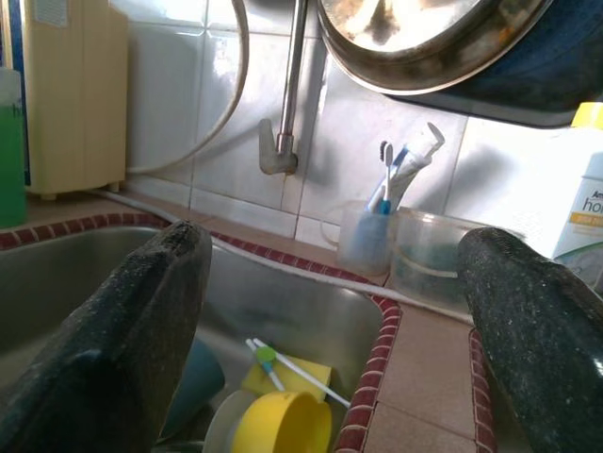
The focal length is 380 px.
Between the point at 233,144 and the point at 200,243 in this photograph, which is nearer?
the point at 200,243

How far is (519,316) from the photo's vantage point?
0.243ft

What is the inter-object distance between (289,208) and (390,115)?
190 millimetres

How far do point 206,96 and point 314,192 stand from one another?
22.2 centimetres

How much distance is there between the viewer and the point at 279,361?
466mm

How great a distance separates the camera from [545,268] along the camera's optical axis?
0.073m

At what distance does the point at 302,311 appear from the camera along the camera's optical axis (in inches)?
18.56

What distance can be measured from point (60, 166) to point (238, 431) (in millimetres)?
418

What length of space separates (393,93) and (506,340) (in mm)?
417

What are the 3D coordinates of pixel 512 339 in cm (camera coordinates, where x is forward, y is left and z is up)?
(7.6, -4.3, -2.4)

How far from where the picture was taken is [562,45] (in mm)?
361

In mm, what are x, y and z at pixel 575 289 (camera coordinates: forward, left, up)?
(67, -49, -12)

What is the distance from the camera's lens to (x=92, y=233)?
0.495 metres

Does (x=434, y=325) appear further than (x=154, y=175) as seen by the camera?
No

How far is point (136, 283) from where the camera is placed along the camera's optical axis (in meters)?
0.066

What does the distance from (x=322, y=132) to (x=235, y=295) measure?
25.0 centimetres

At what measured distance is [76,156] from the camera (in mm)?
527

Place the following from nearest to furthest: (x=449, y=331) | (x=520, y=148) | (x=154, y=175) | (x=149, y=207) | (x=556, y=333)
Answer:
1. (x=556, y=333)
2. (x=449, y=331)
3. (x=520, y=148)
4. (x=149, y=207)
5. (x=154, y=175)

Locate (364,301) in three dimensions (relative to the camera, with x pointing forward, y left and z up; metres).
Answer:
(0.426, -0.071, -0.089)

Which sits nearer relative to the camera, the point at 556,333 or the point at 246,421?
the point at 556,333

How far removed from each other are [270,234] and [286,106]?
185 millimetres

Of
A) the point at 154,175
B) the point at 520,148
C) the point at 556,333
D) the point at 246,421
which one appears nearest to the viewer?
the point at 556,333

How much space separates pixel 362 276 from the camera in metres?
0.462
